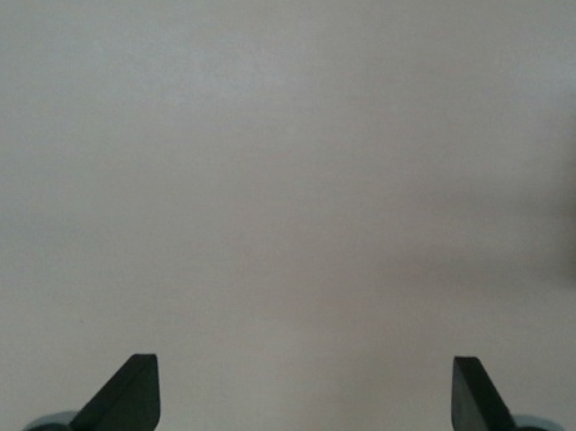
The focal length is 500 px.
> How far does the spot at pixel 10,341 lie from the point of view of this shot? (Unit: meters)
Somewhere near 0.722 meters.
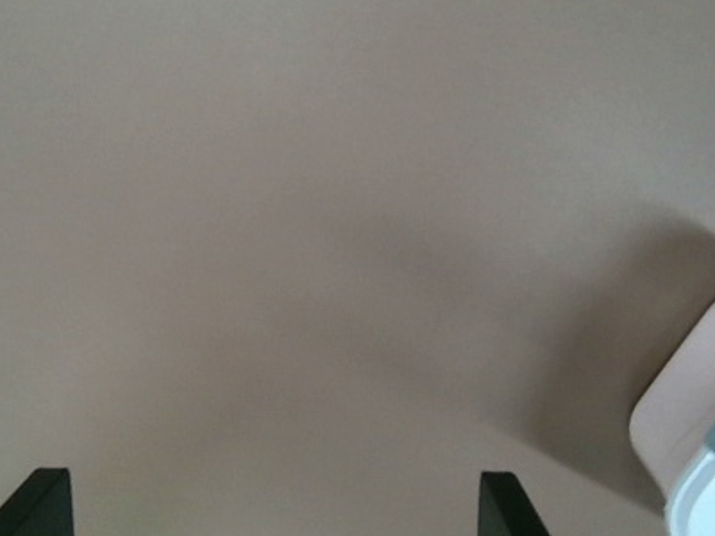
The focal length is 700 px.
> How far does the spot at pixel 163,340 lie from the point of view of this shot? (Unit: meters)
Somewhere near 0.626 meters.
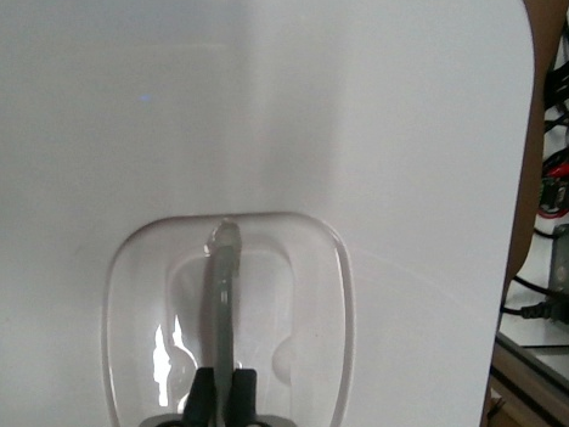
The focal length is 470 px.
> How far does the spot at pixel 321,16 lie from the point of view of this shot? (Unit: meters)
Somewhere near 0.153 meters.
